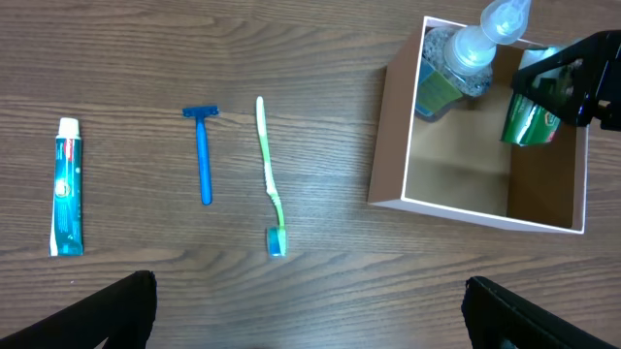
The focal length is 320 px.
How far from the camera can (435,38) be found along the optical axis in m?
0.31

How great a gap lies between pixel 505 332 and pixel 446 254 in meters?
0.34

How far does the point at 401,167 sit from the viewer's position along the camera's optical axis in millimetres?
298

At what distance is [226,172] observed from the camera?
1.208 ft

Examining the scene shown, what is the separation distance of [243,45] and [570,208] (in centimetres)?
40.9

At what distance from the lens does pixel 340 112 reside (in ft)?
1.30

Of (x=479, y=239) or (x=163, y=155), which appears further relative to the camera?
(x=479, y=239)

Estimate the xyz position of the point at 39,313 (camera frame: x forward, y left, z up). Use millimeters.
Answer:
(324, 283, -144)

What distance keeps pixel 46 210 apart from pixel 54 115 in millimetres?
107

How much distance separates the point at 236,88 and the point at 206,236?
17.9cm

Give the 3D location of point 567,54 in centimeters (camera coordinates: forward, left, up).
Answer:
(24.6, -20.2, 9.5)

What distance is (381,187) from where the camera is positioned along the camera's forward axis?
34.2cm

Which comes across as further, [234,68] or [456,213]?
[234,68]

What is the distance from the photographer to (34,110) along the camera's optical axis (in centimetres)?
35.2

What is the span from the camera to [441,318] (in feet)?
1.23

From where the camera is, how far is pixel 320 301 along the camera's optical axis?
361 mm

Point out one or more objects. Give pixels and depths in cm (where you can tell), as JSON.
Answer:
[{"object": "toothpaste tube", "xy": [67, 187], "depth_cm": 32.9}, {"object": "blue razor", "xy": [204, 155], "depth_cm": 35.5}, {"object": "box", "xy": [474, 211]}, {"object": "green toothbrush", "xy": [270, 179], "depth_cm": 36.6}]

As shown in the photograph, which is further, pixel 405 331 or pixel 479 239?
pixel 479 239
